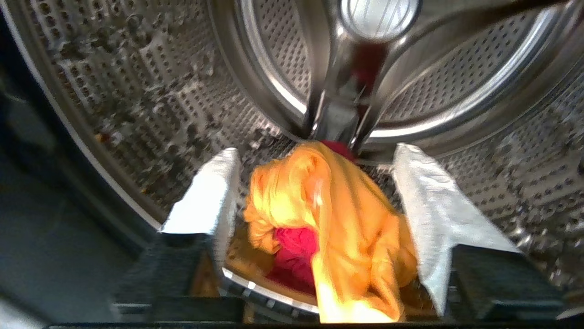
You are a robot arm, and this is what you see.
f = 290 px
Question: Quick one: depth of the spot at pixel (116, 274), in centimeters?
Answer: 22.3

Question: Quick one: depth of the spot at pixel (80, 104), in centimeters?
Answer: 23.3

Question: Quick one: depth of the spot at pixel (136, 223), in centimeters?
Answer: 25.0

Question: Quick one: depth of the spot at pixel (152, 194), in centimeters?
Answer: 26.5

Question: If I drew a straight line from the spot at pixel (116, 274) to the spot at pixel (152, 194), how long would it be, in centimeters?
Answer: 7.1

